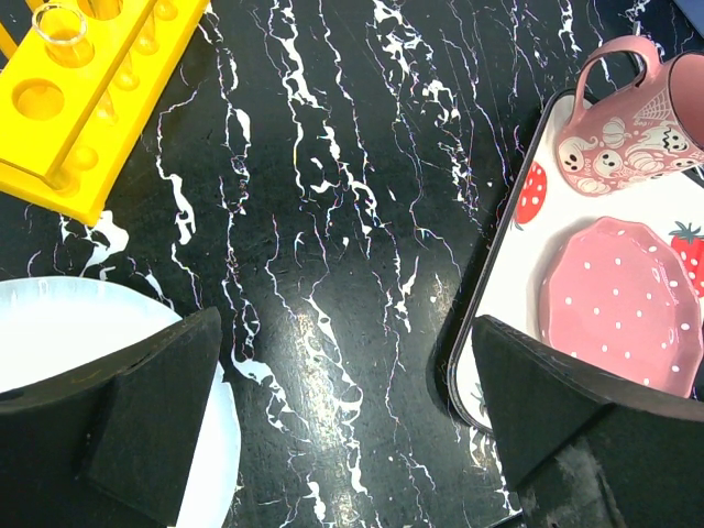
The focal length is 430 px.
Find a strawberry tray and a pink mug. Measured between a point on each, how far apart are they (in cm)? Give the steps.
Strawberry tray: pixel (546, 211), depth ≈ 41.5 cm
Pink mug: pixel (639, 134), depth ≈ 34.3 cm
Difference across the image ≈ 6.9 cm
Depth difference = 41.5 - 34.3 = 7.2 cm
Distance = sqrt(difference across the image^2 + depth difference^2) = sqrt(6.9^2 + 7.2^2) = 10.0 cm
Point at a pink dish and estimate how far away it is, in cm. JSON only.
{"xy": [619, 305], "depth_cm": 41.7}
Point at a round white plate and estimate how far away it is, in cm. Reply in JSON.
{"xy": [62, 323], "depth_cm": 25.2}
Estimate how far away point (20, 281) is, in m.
0.237
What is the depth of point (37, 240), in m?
0.280
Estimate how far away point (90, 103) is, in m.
0.217
